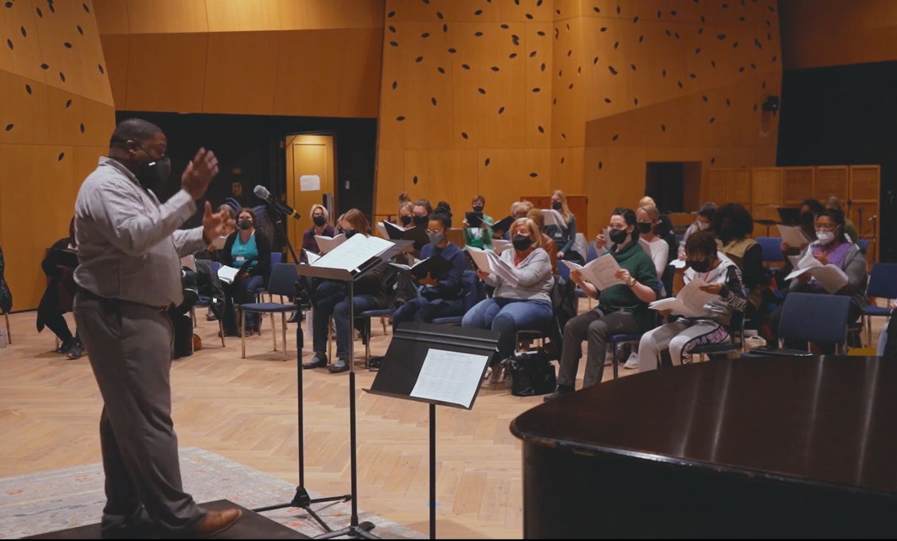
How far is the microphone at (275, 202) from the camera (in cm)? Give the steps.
Edges: (255, 185), (297, 218)
Actual size across the line of sight ~ 26.2 cm
Size in the image = sqrt((297 - 255)**2 + (218 - 185)**2) = 53 px
Focal length ~ 980 px
Distance = focal length * actual size / size in the image = 980 * 26.2 / 53 = 484.5 cm
